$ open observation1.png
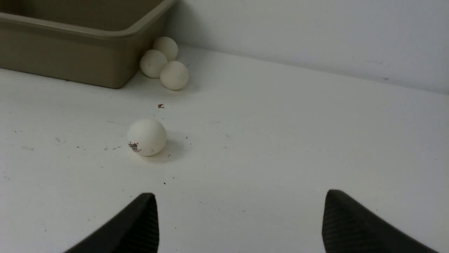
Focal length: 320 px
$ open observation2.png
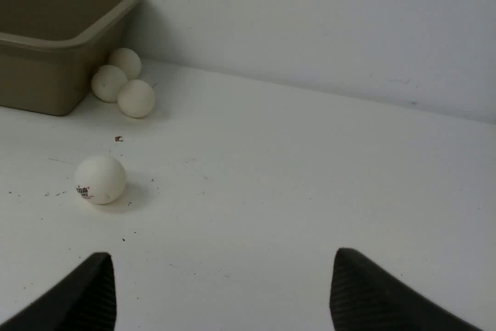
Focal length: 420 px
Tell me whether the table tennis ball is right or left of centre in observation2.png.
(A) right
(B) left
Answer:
B
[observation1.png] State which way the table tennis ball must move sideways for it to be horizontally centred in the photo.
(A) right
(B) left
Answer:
A
